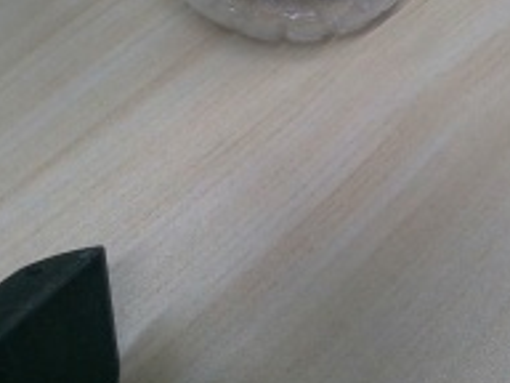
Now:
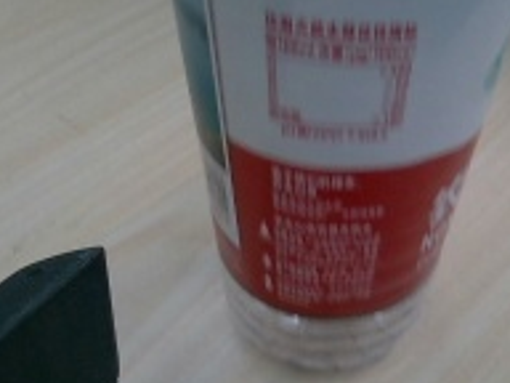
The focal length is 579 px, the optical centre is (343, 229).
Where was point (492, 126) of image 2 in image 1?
out of view
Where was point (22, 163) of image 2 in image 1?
out of view
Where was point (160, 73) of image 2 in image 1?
out of view
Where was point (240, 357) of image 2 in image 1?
[190, 39]
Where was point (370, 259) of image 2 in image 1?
out of view
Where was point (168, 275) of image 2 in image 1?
out of view
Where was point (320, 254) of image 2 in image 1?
out of view
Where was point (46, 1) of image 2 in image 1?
out of view
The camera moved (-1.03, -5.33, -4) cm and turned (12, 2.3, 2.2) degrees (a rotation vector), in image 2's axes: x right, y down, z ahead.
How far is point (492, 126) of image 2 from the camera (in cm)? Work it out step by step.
Match in image 1: out of view, so can't triangulate
Depth ≈ 24.5 cm
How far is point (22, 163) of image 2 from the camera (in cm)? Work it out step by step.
Match in image 1: out of view, so can't triangulate
Depth ≈ 22.8 cm
